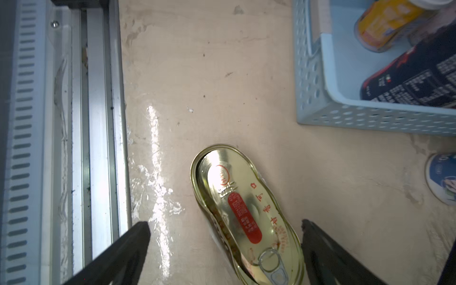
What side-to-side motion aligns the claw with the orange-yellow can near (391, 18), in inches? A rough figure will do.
Right 9 in.
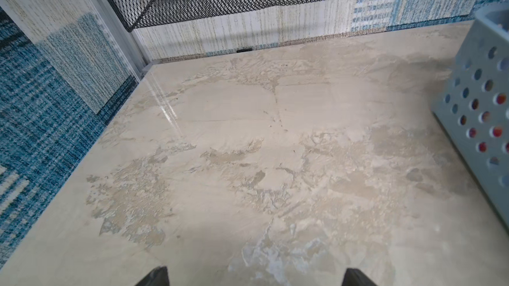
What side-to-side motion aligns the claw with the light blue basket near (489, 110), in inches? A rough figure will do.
Right 7 in.
